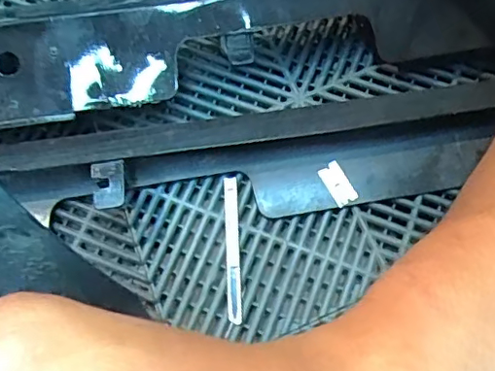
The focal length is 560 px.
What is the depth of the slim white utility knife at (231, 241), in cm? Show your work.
Opposite edges: (230, 177), (235, 324)
Real size parallel to the image plane ≈ 13.5 cm
Size in the image = sqrt((235 - 230)^2 + (324 - 177)^2) = 147 px
Depth = focal length * real size / size in the image = 560 * 13.5 / 147 = 51.4 cm
